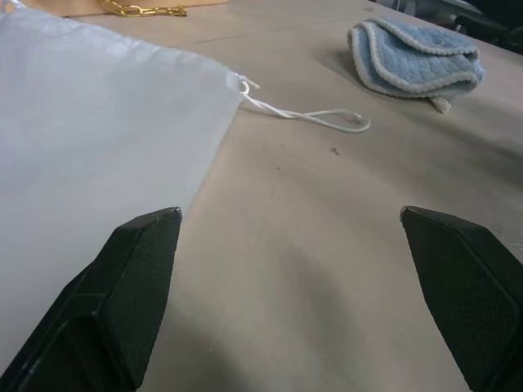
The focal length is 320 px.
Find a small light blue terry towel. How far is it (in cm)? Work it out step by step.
Position in the image: (404, 60)
Endpoints: (348, 40), (480, 82)
Apparent size = √((480 - 348)² + (82 - 40)²) = 139 px
Physical size ≈ 13.8 cm
Distance from the camera = focal length · physical size / apparent size = 320 · 13.8 / 139 = 31.8 cm
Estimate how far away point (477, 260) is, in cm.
6.7
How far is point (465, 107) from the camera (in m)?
0.34
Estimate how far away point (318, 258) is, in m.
0.15
